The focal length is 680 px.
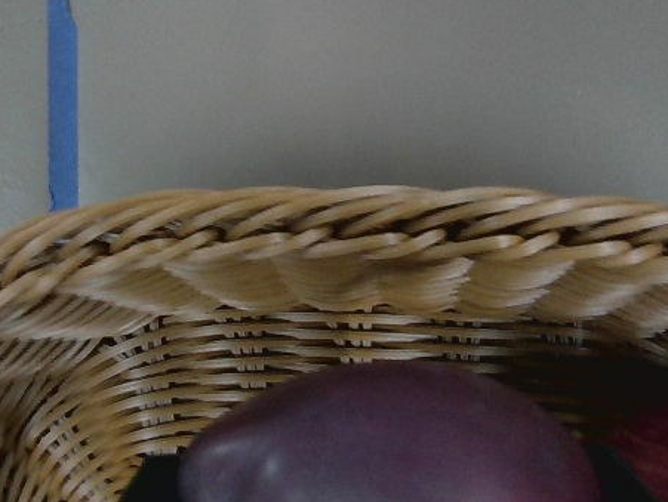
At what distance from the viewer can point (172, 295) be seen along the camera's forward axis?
0.623 feet

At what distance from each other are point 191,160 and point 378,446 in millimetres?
127

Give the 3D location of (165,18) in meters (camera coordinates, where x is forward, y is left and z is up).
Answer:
(0.220, 0.055, 0.076)

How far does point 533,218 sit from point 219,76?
0.387 feet

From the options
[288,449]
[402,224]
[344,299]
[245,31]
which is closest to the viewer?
[288,449]

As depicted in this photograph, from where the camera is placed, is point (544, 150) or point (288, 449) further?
point (544, 150)

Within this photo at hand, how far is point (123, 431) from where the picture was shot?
0.707ft

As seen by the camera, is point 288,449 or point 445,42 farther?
point 445,42

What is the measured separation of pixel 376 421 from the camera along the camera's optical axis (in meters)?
0.135

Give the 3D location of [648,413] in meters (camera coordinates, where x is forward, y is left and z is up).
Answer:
(0.184, -0.083, -0.043)

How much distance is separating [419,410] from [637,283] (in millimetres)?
71

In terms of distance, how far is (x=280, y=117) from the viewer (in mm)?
223

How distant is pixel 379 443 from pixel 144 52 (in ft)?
0.501

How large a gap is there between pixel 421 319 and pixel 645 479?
0.074 m

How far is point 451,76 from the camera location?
0.221m

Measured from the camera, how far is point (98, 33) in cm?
22.1

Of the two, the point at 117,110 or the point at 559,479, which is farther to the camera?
the point at 117,110

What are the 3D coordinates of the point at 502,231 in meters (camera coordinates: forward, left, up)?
(0.155, -0.038, 0.004)

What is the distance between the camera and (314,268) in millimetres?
170

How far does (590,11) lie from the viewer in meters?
0.218

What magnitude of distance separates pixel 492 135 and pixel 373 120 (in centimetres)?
3.9

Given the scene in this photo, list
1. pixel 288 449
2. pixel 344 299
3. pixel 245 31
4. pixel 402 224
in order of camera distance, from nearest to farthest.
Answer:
pixel 288 449, pixel 402 224, pixel 344 299, pixel 245 31

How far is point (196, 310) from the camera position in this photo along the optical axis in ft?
0.682
